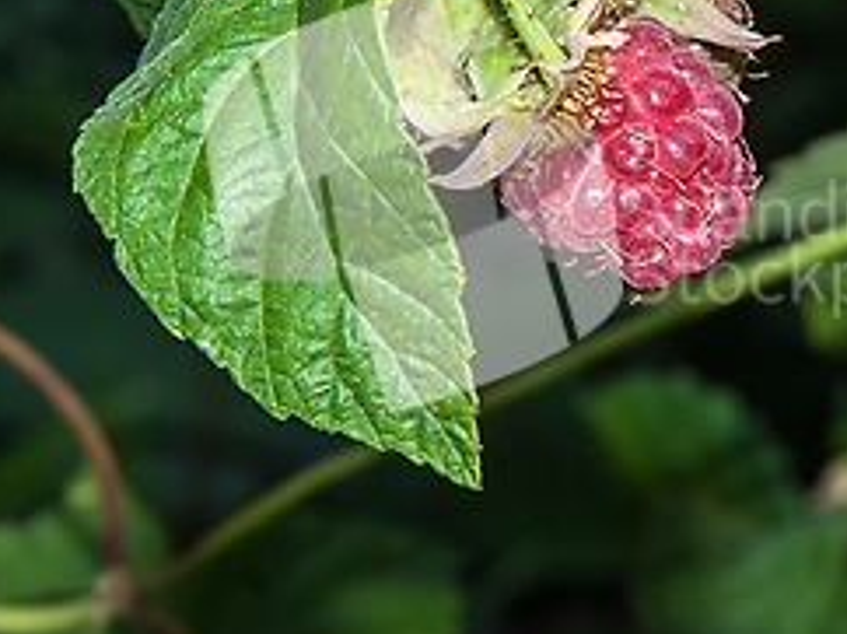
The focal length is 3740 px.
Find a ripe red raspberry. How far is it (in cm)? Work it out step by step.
Position in the image: (642, 162)
Edge pixels: (610, 260), (687, 43)
Size in pixels = √((687 − 610)² + (260 − 43)²) = 230 px
True size ≈ 1.5 cm
Depth = focal length × true size / size in pixels = 3740 × 1.5 / 230 = 24.4 cm
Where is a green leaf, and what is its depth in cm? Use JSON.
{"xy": [292, 201], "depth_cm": 24.2}
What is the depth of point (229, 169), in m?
0.24
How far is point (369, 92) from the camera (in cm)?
23.7
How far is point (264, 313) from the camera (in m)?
0.24
